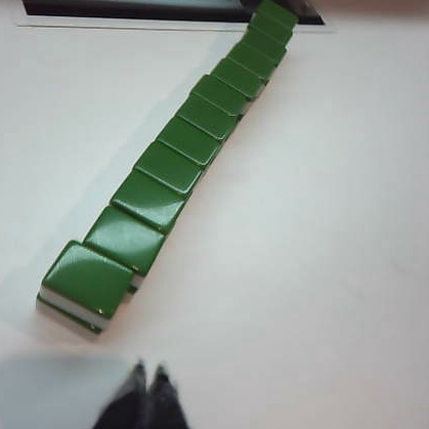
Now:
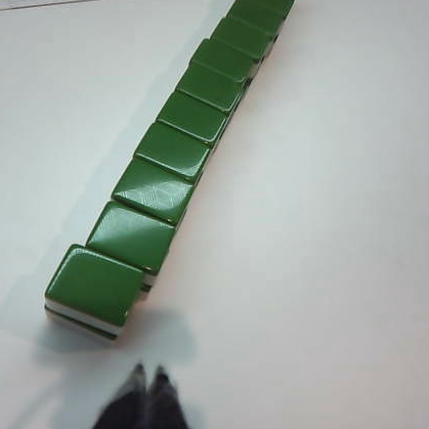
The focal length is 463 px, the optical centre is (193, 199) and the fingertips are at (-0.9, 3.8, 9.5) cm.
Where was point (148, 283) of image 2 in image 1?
[135, 284]
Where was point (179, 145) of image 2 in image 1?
[175, 164]
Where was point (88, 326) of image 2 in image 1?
[76, 318]
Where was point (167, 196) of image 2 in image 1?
[160, 207]
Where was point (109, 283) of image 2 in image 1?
[102, 279]
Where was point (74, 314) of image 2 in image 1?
[65, 305]
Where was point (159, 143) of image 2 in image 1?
[157, 160]
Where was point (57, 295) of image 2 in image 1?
[54, 283]
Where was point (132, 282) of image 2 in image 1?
[123, 280]
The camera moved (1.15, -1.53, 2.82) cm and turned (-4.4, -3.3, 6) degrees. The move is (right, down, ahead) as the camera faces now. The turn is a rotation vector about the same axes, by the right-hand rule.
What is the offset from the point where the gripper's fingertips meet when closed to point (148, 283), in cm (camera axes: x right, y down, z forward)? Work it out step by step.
In image 1: (135, 284)
Lens distortion: small
Corrected for the turn = (135, 284) rotated by (4.4, 3.3, -6) degrees = (170, 252)
Parallax in y = 252 - 283 = -31 px
Pixels from centre = 252 - 199 = 53 px
Depth = (focal length × move down - pixels from centre × move ahead) / parallax = (463 × (-1.53) - 53 × 2.82) / (-31) = (-708.39 - 149.46) / (-31) = -857.85 / (-31) = 27.7 cm
Right of the camera = (x - centre x) × depth / focal length = (148 - 193) × 27.7 / 463 = -2.7 cm
Down from the camera = (y - centre y) × depth / focal length = (283 - 199) × 27.7 / 463 = 5.0 cm
Offset = (right, down, depth) - fingertips = (-2.7, 5.0, 27.7) - (-0.9, 3.8, 9.5) = (-1.8, 1.2, 18.2) cm
Between the fingers? no
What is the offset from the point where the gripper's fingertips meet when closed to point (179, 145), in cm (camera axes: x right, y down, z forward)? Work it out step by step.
In image 1: (175, 164)
Lens distortion: small
Corrected for the turn = (175, 164) rotated by (4.4, 3.3, -6) degrees = (196, 129)
Parallax in x = 196 - 179 = 17 px
Pixels from centre = 196 - 193 = 3 px
Depth = (focal length × move right - pixels from centre × move ahead) / parallax = (463 × 1.15 - 3 × 2.82) / 17 = (532.45 - 8.46) / 17 = 523.99 / 17 = 30.8 cm
Right of the camera = (x - centre x) × depth / focal length = (179 - 193) × 30.8 / 463 = -0.9 cm
Down from the camera = (y - centre y) × depth / focal length = (145 - 199) × 30.8 / 463 = -3.6 cm
Offset = (right, down, depth) - fingertips = (-0.9, -3.6, 30.8) - (-0.9, 3.8, 9.5) = (0.0, -7.4, 21.3) cm
Between the fingers? no
